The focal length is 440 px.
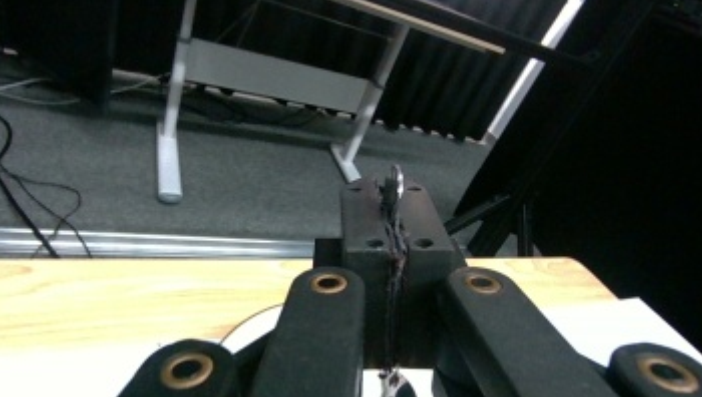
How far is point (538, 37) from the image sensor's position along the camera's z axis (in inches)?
101.97

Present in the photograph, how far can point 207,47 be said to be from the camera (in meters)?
1.490

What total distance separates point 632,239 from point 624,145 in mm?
284

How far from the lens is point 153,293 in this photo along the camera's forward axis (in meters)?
0.334

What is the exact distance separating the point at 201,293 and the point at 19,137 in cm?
138.5

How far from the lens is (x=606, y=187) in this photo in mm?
1341

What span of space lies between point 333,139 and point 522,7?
1300 millimetres

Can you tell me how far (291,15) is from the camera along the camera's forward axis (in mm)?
1761

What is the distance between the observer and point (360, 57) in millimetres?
2034

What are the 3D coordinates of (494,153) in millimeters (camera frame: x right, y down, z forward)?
(501, -158, 1543)

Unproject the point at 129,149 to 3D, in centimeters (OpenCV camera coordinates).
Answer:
(-77.9, -17.2, 150.2)

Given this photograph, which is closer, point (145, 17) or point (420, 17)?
point (420, 17)

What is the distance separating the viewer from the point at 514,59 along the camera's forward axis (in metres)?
2.571

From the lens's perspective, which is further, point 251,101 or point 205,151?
point 251,101

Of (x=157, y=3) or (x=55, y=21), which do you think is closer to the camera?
(x=55, y=21)

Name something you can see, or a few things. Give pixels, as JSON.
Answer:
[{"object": "spoon", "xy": [396, 193]}]

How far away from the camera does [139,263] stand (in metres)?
0.351

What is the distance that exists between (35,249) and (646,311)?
125.6 cm
